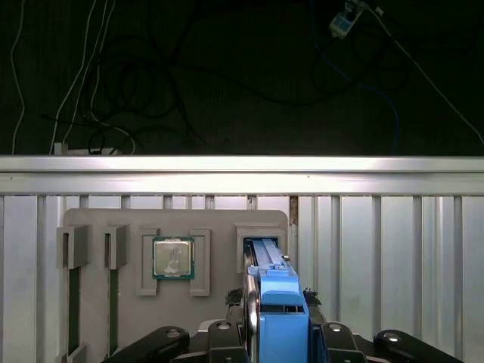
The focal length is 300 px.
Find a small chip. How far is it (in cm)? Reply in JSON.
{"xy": [174, 261], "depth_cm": 26.2}
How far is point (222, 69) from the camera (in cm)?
111.4
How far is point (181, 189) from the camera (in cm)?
28.3
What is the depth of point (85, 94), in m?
1.118
